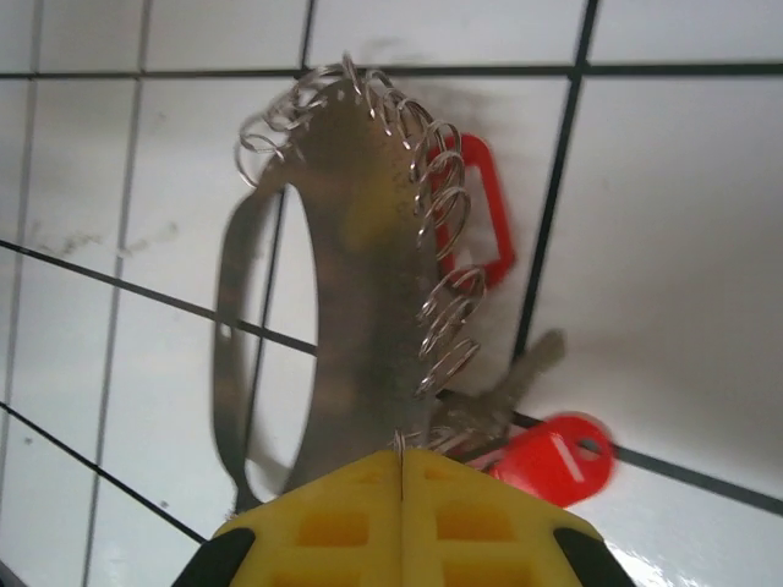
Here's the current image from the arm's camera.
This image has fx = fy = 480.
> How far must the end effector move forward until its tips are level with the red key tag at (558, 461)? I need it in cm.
about 3.3 cm
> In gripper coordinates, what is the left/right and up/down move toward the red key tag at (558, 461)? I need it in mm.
right: 45 mm and down: 29 mm
